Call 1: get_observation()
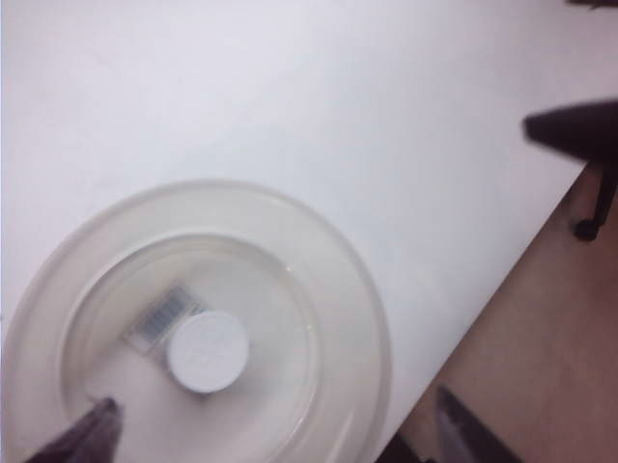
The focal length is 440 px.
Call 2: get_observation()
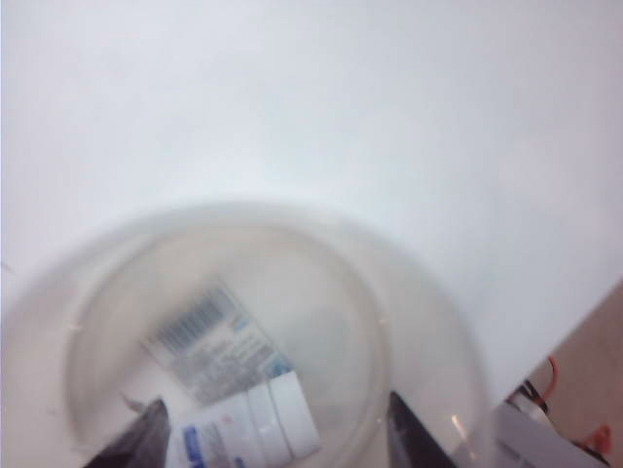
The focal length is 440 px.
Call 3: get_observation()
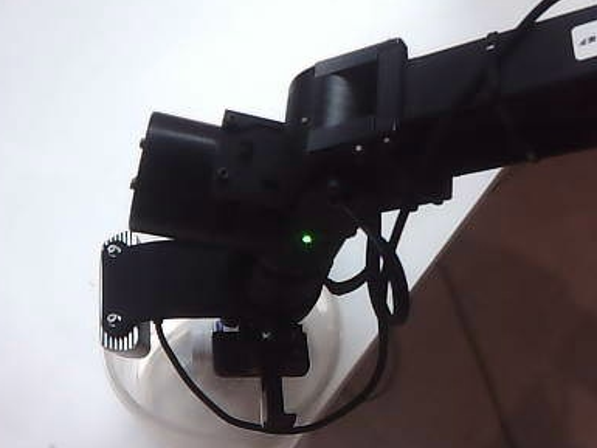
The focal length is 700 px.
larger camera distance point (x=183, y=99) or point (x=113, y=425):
point (x=183, y=99)
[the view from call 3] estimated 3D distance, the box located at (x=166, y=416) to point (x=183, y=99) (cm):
28.1
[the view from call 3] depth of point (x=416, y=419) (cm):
123.2
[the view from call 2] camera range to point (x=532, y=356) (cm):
22.8
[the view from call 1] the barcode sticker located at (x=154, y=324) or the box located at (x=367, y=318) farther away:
box
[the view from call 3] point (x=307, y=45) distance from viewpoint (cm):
67.1
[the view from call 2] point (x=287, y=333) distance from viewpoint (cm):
19.6
